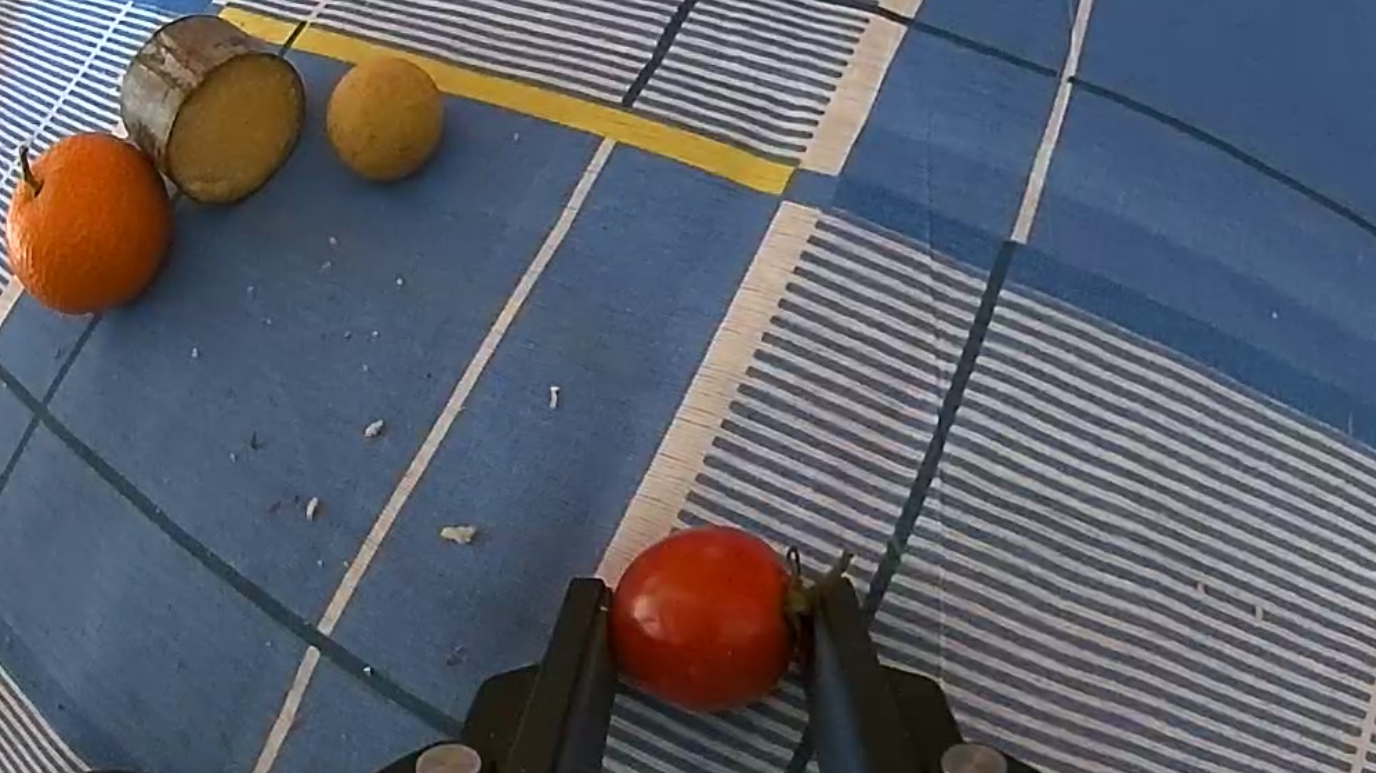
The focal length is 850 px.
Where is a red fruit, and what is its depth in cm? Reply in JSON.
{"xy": [698, 606], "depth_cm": 10.7}
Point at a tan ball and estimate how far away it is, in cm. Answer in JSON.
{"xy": [383, 113], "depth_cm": 14.9}
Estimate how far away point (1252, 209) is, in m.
0.141
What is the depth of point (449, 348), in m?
0.145
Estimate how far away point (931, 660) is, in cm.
11.9
